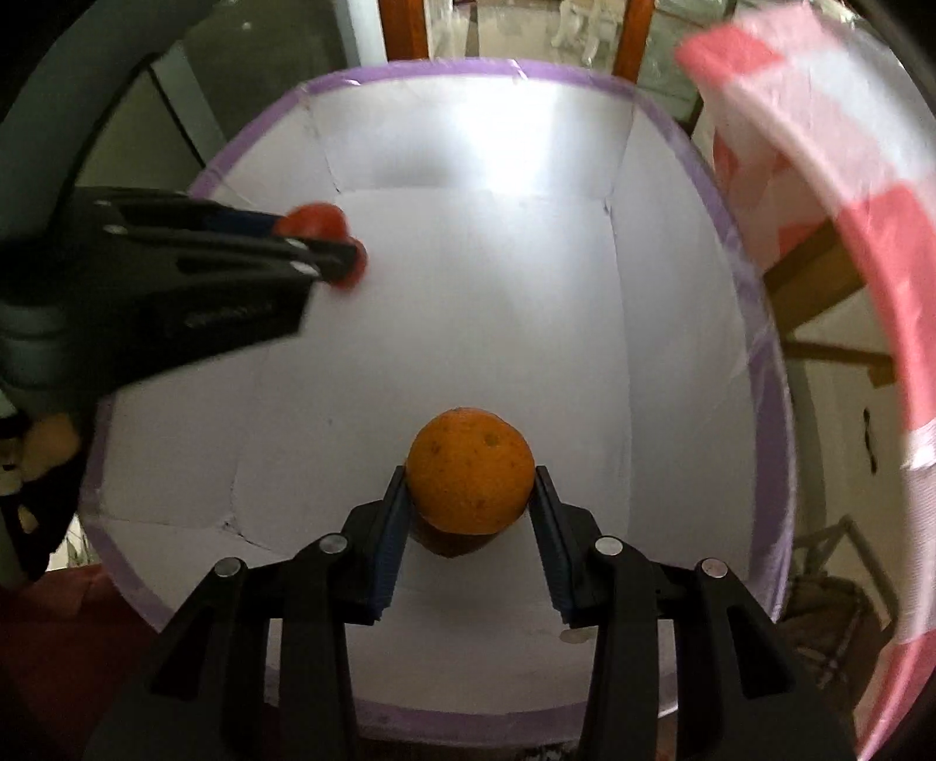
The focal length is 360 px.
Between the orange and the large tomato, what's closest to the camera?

the orange

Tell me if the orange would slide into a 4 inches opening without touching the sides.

yes

